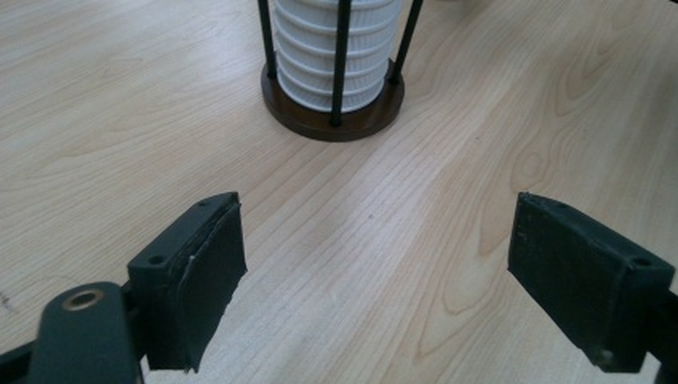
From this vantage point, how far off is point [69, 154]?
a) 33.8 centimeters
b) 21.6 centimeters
b)
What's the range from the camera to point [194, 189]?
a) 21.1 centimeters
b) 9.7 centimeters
a)
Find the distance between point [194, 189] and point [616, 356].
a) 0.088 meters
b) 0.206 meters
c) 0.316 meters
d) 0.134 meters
b)
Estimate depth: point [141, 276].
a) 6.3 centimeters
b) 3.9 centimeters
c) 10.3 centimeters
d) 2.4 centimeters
a)
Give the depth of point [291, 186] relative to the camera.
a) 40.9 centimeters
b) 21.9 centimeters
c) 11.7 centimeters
b)
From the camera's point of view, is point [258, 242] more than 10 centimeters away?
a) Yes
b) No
a)
